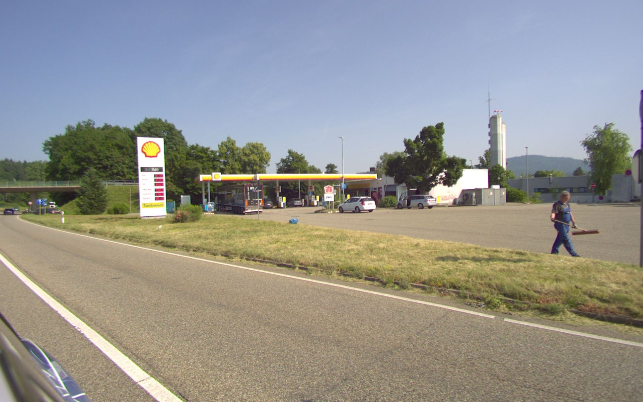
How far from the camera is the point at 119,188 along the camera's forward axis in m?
74.7

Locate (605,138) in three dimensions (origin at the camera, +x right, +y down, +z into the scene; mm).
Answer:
(55576, -11461, 64152)

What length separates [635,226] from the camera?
13.6 metres

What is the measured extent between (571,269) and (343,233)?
681 cm

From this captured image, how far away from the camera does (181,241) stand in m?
12.0

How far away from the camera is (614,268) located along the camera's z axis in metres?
5.36

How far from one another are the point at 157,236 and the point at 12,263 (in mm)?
5308

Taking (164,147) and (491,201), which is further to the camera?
(491,201)

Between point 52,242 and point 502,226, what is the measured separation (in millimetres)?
19026

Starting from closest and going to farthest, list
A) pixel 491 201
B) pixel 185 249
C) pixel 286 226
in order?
pixel 185 249 < pixel 286 226 < pixel 491 201

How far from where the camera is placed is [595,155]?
64690mm

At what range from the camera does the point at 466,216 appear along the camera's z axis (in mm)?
21358

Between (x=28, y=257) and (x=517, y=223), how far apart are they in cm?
1893

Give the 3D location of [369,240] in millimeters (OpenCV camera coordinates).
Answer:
(1586, 1174, 10012)

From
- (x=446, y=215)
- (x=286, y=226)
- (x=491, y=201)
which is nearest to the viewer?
(x=286, y=226)

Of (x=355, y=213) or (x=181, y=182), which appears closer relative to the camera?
(x=355, y=213)

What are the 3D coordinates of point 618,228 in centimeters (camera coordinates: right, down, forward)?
(1164, 109, 1288)

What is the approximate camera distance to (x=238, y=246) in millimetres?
9764

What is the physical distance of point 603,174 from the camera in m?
65.8

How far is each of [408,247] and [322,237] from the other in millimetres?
3496

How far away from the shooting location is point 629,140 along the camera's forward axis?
202ft

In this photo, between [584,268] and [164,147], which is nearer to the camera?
[584,268]

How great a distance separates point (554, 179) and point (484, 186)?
4314 cm
